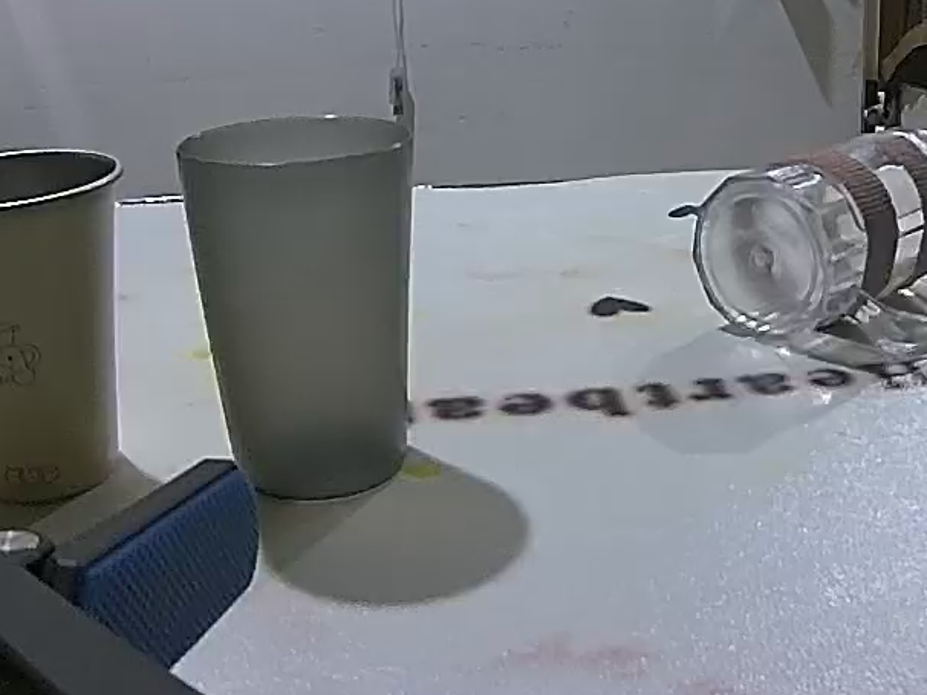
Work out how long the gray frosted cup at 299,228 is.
0.125 m

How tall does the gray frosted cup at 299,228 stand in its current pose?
0.111 m

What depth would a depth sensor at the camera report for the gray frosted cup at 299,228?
0.324 m

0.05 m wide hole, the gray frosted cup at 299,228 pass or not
no

